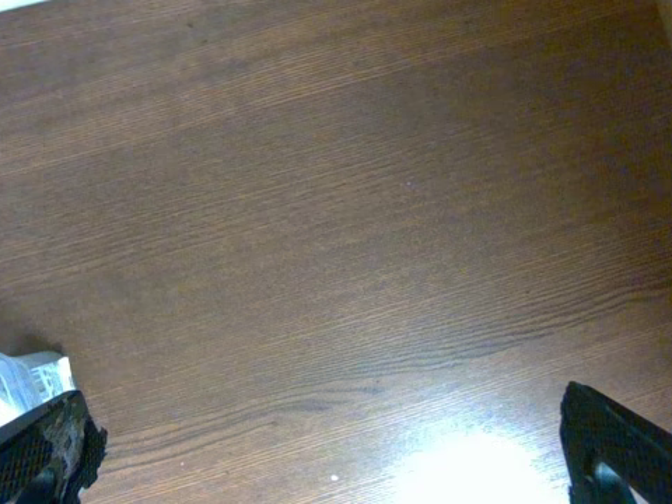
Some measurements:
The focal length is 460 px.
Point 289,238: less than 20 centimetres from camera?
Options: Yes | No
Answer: No
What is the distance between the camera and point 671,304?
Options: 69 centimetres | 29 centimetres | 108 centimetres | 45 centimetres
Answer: 45 centimetres
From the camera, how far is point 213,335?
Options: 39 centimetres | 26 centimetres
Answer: 39 centimetres
